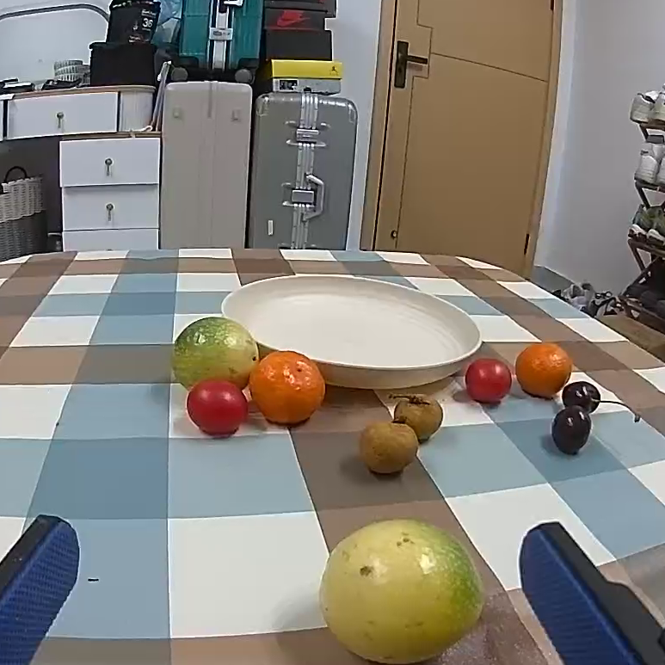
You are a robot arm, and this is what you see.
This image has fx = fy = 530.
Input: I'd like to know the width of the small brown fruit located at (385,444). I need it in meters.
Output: 0.029m
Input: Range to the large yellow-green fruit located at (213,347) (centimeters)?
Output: 29.6cm
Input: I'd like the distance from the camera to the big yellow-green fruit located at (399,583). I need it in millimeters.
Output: 143mm
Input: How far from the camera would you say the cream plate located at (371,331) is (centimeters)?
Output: 43.1cm
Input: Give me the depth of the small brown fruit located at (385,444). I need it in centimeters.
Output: 25.1cm
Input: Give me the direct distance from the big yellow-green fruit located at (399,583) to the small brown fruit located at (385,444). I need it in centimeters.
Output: 11.2cm
